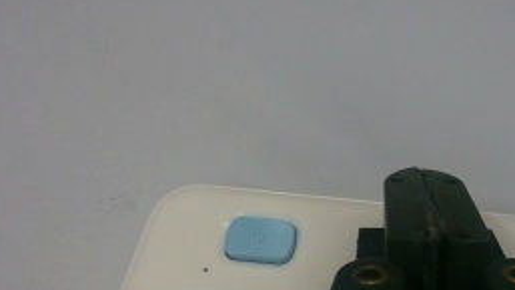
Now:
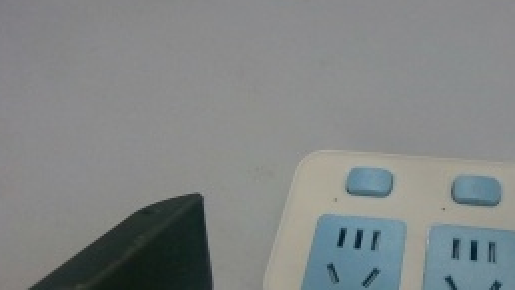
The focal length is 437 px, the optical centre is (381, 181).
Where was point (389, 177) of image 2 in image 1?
[292, 232]
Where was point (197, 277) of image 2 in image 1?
on the gripper
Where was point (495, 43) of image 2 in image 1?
[453, 27]
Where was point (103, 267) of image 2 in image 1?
on the gripper
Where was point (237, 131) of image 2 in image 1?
[91, 138]
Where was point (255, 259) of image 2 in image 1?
out of view
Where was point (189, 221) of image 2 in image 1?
on the gripper
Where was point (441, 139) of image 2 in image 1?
[378, 157]
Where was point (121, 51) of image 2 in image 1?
out of view
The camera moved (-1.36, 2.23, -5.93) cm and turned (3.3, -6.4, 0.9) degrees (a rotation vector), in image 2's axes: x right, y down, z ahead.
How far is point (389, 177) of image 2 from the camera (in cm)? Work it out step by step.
Match in image 1: (292, 232)
Lens distortion: small
Corrected for the turn = (292, 232) rotated by (-3.3, 6.4, -0.9) degrees = (342, 258)
Parallax in y = 258 - 177 = 81 px
Pixels from centre = 258 - 181 = 77 px
Depth = (focal length * move down - pixels from centre * move ahead) / parallax = (437 * 2.23 - 77 * (-5.93)) / 81 = (974.51 - (-456.61)) / 81 = 1431.12 / 81 = 17.7 cm
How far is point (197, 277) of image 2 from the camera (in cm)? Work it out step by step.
Match in image 1: it moves with the camera, so can't triangulate
Depth by eye ~ 8.4 cm
